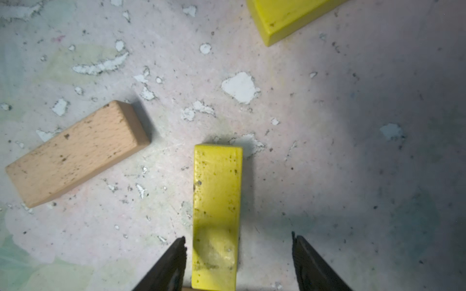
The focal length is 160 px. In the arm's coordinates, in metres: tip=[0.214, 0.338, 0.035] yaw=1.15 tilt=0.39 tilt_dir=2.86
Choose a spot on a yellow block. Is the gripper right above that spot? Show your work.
Yellow block: pixel (217, 160)
Going straight down, the gripper lands at: (236, 236)
Offset right in the image ≈ -0.011 m
Offset up in the image ≈ 0.044 m
Image right, in the arm's axes = (cos(yaw), sin(yaw)) = (cos(1.15), sin(1.15)) = (0.408, 0.913)
Image up, in the arm's axes = (-sin(yaw), cos(yaw)) = (-0.913, 0.408)
Move = offset right × image right + offset up × image up = -0.011 × (0.408, 0.913) + 0.044 × (-0.913, 0.408) = (-0.045, 0.008) m
Goal = tip + move = (0.214, 0.338) + (-0.045, 0.008) = (0.169, 0.346) m
Distance to move = √((-0.045)² + 0.008²) = 0.046 m
Lined up (within 0.02 m)? 0.046 ≥ 0.02, so no
